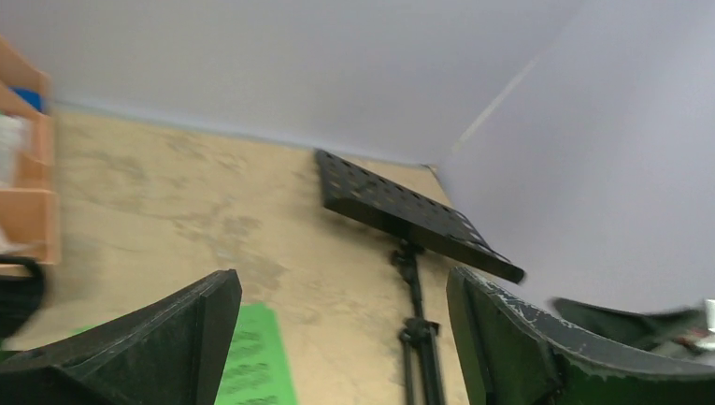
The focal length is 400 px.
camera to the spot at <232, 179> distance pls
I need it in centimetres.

~65.0 centimetres

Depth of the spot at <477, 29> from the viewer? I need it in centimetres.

~76.2 centimetres

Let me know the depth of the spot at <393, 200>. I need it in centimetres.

~73.0 centimetres

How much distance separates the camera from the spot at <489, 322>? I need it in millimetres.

~114 millimetres

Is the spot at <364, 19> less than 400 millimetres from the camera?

No

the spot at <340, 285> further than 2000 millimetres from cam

No

